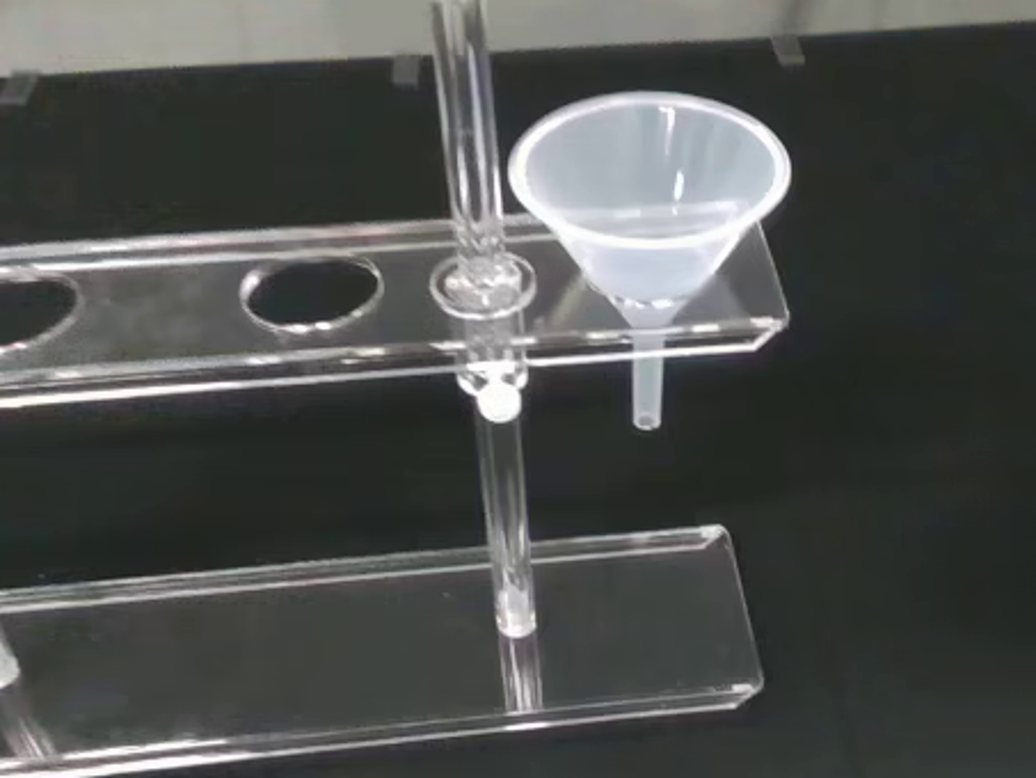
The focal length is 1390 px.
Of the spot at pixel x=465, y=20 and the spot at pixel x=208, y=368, the spot at pixel x=465, y=20 is higher.
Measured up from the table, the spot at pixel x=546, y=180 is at 22 centimeters.
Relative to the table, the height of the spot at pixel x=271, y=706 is 0 centimeters.
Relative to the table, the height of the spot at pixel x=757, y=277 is 19 centimeters.
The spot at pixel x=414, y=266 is 18 centimeters above the table.
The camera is 46 centimeters above the table.
